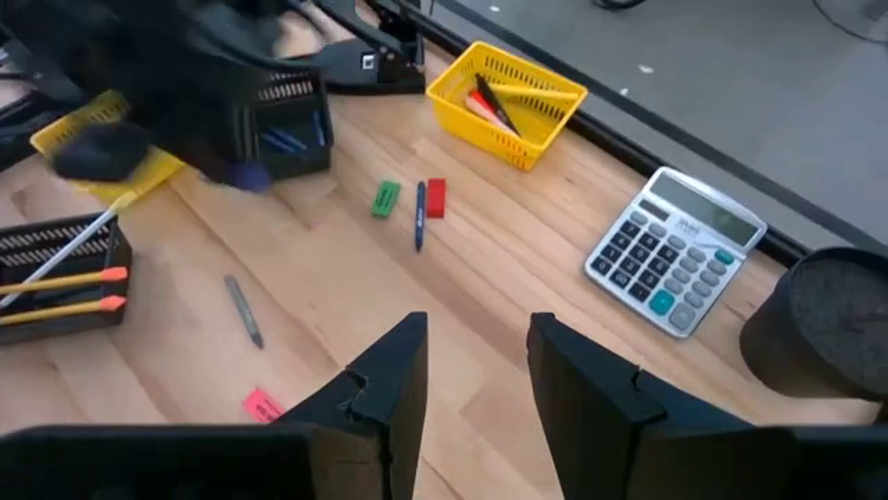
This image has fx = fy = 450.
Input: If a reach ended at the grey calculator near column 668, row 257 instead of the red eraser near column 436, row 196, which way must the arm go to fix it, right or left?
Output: left
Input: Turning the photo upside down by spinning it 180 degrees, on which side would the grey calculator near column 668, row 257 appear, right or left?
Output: left
